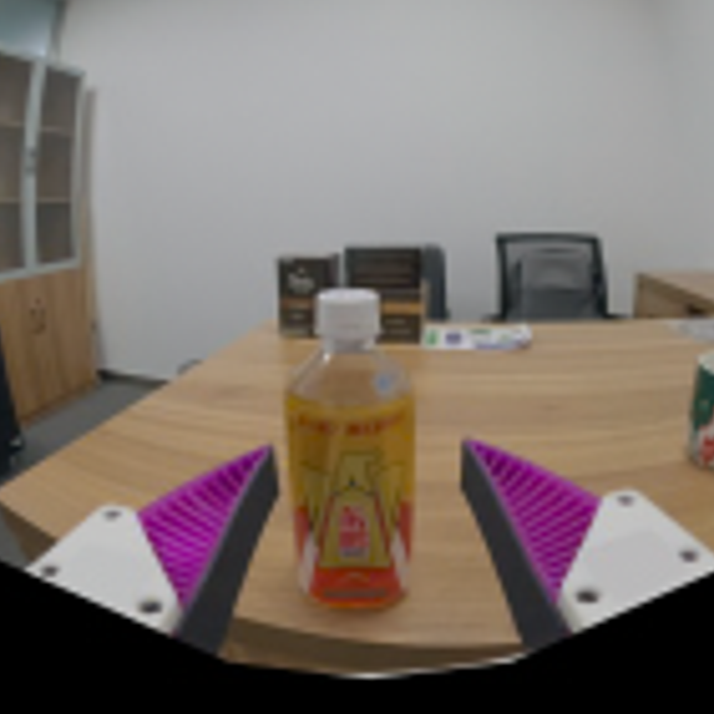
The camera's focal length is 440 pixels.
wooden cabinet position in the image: <22, 220>
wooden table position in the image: <564, 397>
